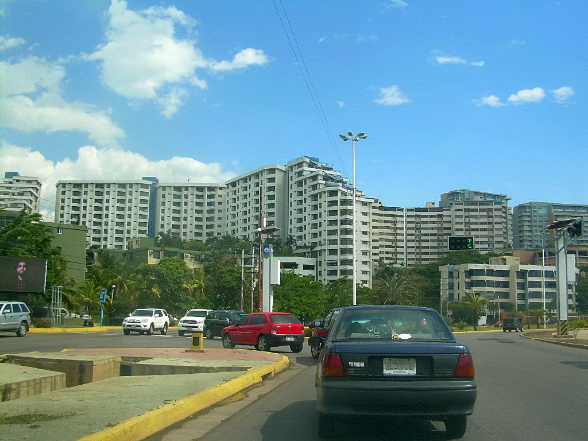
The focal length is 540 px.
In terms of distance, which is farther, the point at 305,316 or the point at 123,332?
the point at 305,316

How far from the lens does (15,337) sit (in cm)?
2922

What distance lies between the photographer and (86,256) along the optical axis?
70.8 metres

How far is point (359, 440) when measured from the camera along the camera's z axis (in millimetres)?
6625

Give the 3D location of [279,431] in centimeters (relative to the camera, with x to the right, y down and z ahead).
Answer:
(-19, 279, 711)

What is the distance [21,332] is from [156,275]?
37697 millimetres

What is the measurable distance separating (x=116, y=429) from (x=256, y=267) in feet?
205

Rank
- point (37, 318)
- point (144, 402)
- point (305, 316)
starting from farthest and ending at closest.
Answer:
1. point (305, 316)
2. point (37, 318)
3. point (144, 402)

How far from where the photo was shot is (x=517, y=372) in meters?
14.9

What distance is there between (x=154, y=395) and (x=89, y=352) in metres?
9.56

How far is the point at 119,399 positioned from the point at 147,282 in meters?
60.2

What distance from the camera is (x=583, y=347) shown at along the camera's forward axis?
27.3m

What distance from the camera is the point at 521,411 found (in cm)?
871

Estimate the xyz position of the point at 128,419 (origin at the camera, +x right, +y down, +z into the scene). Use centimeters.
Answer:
(-208, 250, 676)

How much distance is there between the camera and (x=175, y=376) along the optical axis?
11703 millimetres

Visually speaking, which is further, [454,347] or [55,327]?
[55,327]

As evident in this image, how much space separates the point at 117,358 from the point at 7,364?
257 centimetres

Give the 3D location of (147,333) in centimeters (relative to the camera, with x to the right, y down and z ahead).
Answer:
(-997, 771, 3650)

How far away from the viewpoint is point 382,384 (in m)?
6.04

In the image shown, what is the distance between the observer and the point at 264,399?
9.89 metres

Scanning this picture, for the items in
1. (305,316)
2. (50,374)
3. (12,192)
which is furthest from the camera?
(12,192)

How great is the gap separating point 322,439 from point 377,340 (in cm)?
141
